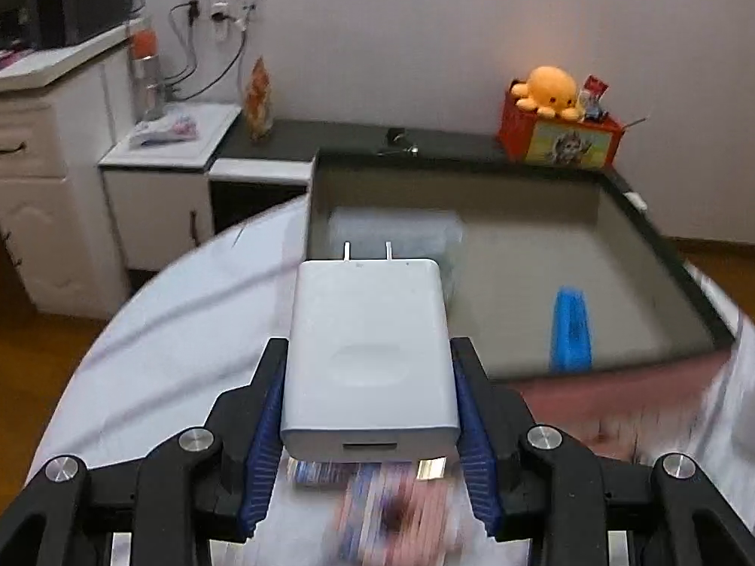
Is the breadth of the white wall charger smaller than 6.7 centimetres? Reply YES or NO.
YES
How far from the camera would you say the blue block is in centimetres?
28.6 centimetres
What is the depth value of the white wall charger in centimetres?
10.4 centimetres
